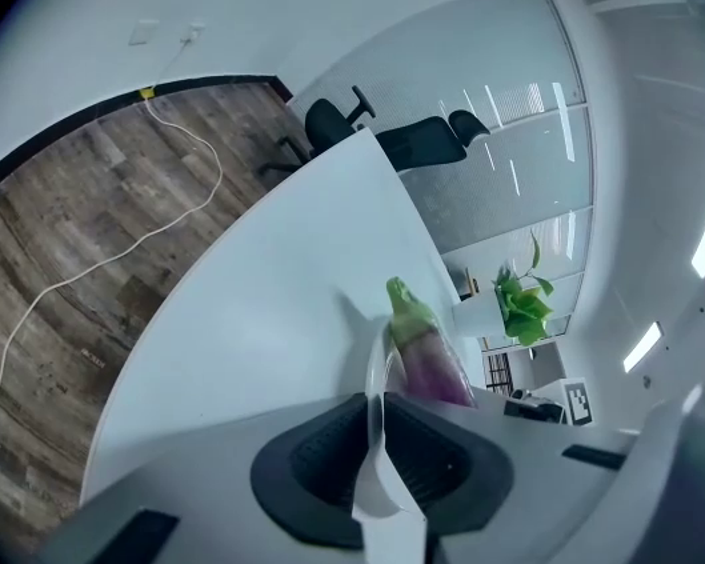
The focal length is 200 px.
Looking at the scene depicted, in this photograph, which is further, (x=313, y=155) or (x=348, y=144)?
(x=313, y=155)

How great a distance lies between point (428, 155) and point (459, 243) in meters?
1.427

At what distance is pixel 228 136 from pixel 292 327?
4.493 ft

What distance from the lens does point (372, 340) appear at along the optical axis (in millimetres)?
139

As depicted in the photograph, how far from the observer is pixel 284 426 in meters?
0.079

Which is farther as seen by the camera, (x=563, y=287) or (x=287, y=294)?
(x=563, y=287)

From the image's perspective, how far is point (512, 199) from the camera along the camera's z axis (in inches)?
61.77

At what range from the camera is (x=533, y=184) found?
1389 millimetres

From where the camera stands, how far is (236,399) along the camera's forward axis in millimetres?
61

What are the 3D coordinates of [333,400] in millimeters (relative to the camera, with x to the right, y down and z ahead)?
(-11, 60, 93)

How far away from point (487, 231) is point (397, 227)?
7.293 feet

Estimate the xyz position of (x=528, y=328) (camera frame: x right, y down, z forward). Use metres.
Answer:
(0.322, 0.083, 0.284)

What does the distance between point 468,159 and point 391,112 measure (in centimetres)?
77.6

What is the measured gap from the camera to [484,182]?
1563 millimetres

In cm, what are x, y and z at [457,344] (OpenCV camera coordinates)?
(20.7, 12.4, 35.3)

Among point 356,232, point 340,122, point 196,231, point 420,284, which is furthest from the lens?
point 340,122

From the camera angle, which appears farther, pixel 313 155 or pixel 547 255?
pixel 547 255

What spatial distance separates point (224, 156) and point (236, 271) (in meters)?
1.220

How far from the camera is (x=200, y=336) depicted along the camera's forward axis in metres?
0.060

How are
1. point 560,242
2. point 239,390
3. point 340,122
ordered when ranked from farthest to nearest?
point 560,242 → point 340,122 → point 239,390

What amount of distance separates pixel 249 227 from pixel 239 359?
58 millimetres

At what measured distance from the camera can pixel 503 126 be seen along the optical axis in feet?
3.828

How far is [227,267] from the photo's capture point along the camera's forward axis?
0.247 ft
